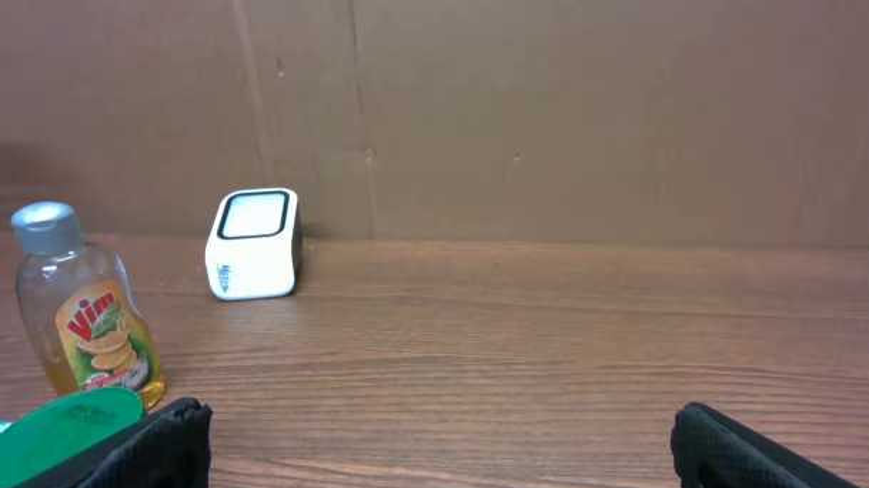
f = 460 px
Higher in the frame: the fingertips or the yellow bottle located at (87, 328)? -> the yellow bottle located at (87, 328)
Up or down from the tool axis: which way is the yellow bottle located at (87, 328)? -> down
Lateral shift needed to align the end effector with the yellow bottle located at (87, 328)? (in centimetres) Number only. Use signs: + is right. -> -24.5
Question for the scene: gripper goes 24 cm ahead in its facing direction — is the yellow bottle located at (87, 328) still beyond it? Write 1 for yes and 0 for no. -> 0
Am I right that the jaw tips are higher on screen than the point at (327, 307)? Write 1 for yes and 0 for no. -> 0
